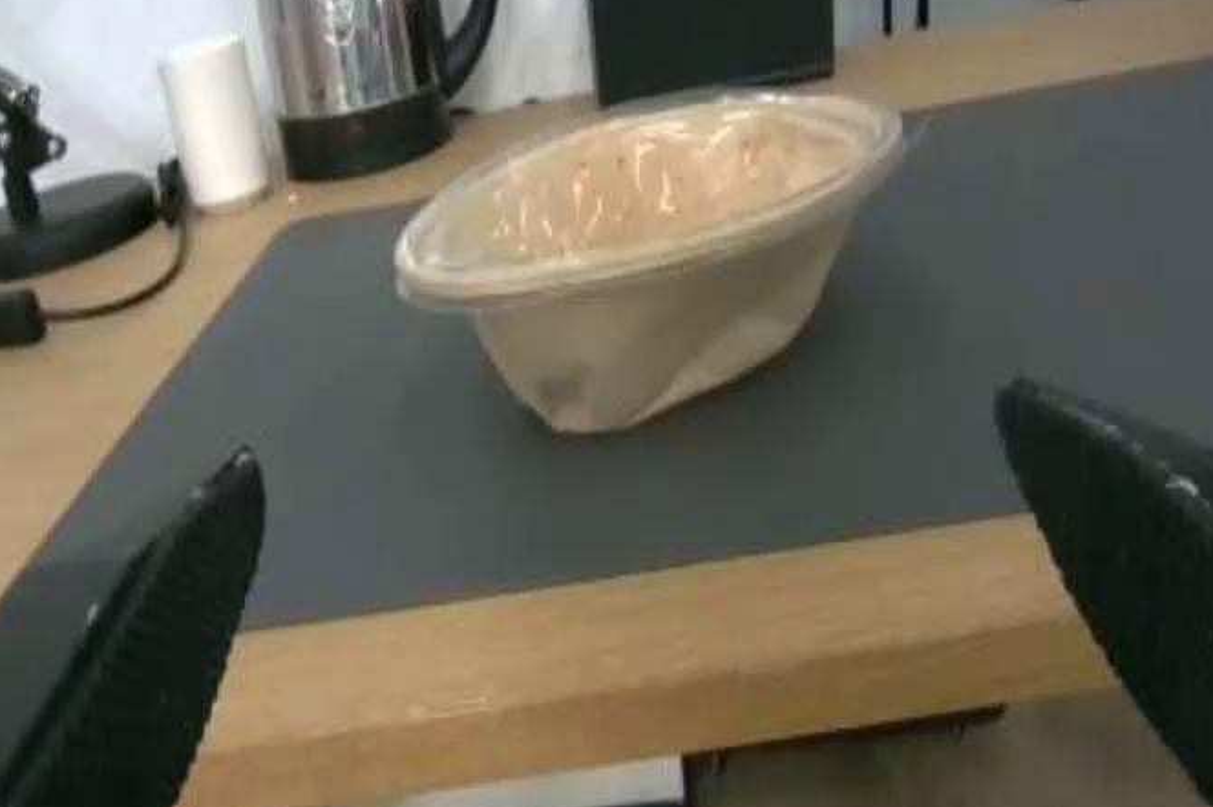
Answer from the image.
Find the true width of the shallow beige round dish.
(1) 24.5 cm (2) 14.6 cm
2
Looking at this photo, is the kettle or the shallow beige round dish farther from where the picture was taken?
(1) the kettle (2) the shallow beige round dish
1
